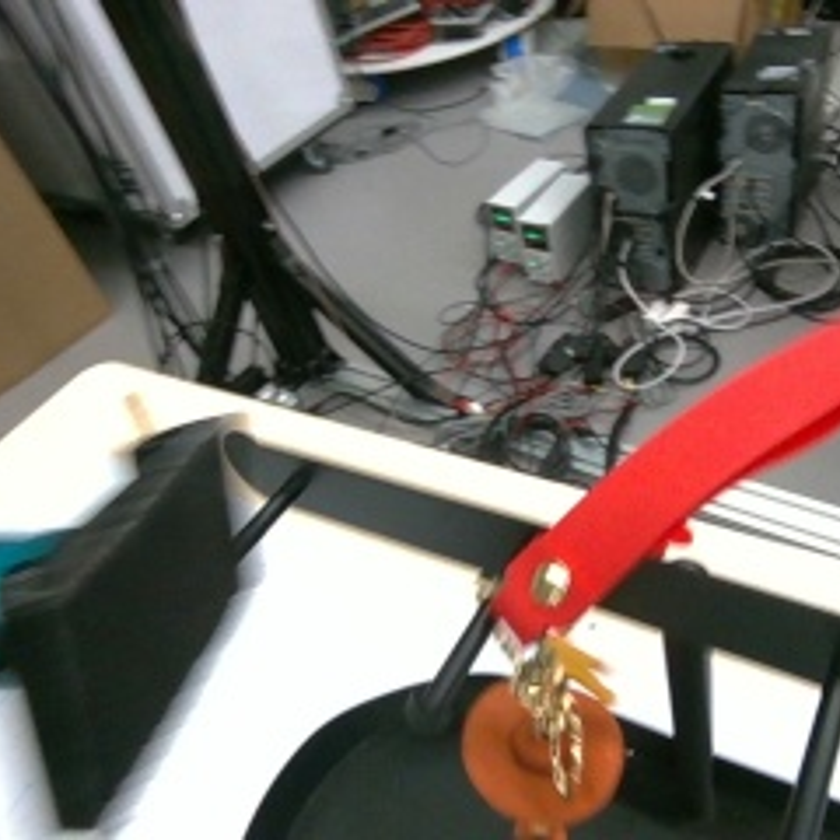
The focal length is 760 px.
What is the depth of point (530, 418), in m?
1.33
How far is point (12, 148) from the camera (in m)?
2.00
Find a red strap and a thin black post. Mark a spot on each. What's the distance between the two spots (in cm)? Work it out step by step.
Red strap: at (810, 390), depth ≈ 13.0 cm
Thin black post: at (817, 775), depth ≈ 12.0 cm
Gap in the image plane ≈ 6.2 cm
Depth gap = 13.0 - 12.0 = 1.0 cm
Straight-line distance = √(gap in the image plane² + depth gap²) = √(6.2² + 1.0²) = 6.3 cm
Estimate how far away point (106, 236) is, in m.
2.15
